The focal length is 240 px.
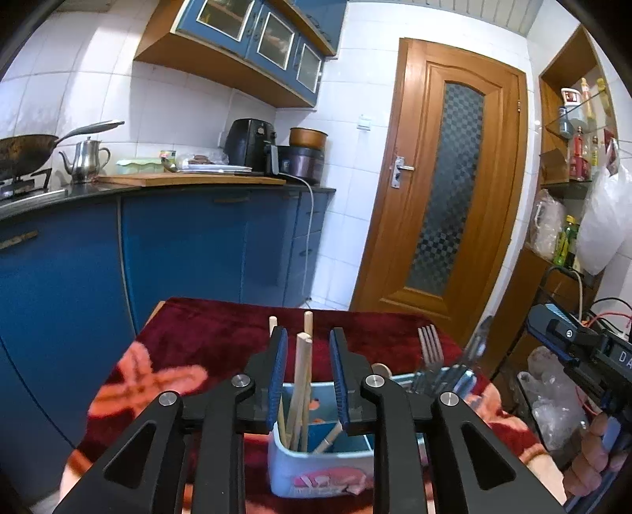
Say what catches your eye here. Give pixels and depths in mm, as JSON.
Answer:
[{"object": "blue box", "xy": [320, 471], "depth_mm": 119}, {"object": "red blanket", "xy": [205, 340], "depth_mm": 323}]

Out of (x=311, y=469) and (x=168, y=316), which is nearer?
(x=311, y=469)

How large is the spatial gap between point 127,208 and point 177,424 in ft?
1.781

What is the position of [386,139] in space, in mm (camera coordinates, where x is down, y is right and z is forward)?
(-756, 437, 1215)

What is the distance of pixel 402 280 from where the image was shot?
1371 millimetres

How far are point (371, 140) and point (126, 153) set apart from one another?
128.5 centimetres

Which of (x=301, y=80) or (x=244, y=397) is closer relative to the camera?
(x=244, y=397)

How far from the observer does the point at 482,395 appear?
0.914ft

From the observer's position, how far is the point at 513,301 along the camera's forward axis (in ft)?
3.124

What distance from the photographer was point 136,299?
50.6cm

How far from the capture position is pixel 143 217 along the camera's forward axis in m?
0.465

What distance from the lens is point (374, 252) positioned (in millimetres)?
1374

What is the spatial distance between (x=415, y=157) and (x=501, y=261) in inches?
30.97

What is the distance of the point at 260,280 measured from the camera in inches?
41.62

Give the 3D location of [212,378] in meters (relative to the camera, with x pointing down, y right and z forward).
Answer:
(0.132, -0.121, 0.262)

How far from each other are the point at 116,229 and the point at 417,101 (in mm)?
1458

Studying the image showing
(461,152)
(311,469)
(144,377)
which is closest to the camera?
(311,469)

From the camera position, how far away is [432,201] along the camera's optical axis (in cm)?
118.9
